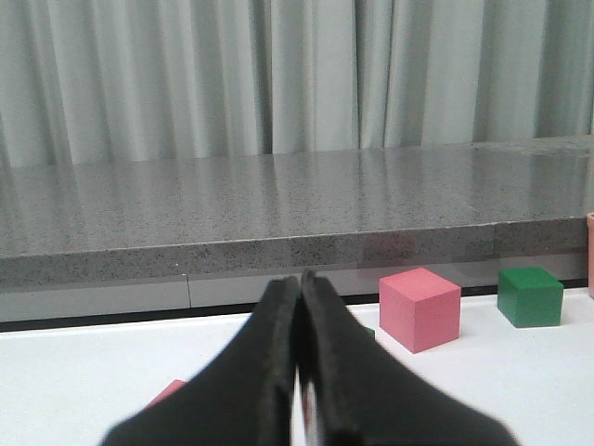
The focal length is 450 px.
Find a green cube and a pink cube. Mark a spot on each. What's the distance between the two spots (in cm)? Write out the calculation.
Green cube: at (529, 296), depth ≈ 49.5 cm
Pink cube: at (419, 308), depth ≈ 45.9 cm
Offset in the image plane ≈ 12.7 cm
Depth offset = 49.5 − 45.9 = 3.6 cm
Distance = √(offset in the image plane² + depth offset²) = √(12.7² + 3.6²) = 13.2 cm
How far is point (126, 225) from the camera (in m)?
0.621
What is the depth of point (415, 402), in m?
0.065
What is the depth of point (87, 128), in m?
1.126
